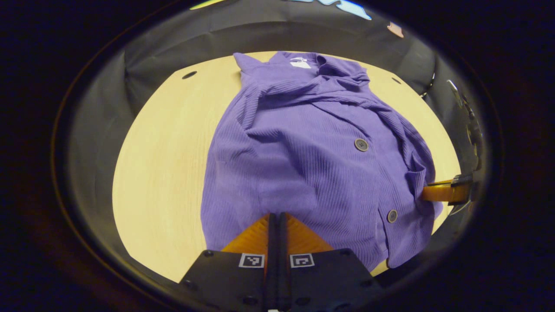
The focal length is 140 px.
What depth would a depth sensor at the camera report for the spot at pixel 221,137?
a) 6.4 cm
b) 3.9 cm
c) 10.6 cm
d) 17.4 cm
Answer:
d)
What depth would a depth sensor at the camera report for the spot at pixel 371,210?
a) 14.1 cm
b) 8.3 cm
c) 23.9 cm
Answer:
a)
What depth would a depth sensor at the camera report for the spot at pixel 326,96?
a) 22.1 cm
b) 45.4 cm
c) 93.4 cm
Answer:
a)
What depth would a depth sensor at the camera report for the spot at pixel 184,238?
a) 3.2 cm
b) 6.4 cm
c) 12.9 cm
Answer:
c)
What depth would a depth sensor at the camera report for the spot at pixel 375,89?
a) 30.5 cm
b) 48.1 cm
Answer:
a)
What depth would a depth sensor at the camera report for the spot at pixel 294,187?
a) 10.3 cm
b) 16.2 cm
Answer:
b)
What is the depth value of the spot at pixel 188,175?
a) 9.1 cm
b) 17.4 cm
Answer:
b)
